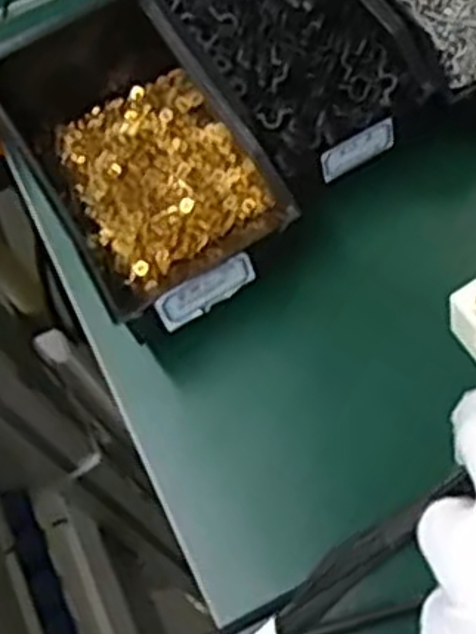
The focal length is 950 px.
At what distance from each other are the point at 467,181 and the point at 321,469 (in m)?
0.173

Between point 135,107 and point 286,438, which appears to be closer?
point 286,438

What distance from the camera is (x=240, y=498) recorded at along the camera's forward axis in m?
0.470

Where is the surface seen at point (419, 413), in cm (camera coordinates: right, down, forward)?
(9.2, 4.8, 48.0)

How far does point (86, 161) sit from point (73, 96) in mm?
63

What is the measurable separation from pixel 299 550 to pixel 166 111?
10.00 inches

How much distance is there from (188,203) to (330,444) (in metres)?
0.147

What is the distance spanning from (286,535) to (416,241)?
0.164 m

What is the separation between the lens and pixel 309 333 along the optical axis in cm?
49.0

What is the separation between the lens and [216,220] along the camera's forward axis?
50.9 centimetres

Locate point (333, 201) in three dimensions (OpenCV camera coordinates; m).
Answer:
(0.051, -0.061, 0.501)

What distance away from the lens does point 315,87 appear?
1.599 feet

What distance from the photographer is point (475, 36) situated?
0.496 meters

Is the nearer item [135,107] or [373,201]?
[373,201]

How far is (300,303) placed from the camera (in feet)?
1.618

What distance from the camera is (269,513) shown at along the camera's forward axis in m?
0.467

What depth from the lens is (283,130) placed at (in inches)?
19.19

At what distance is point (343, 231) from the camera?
0.501 metres

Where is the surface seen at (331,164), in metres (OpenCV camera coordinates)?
(0.049, -0.080, 0.490)

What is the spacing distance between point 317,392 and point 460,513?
0.218m

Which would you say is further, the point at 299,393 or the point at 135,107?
the point at 135,107
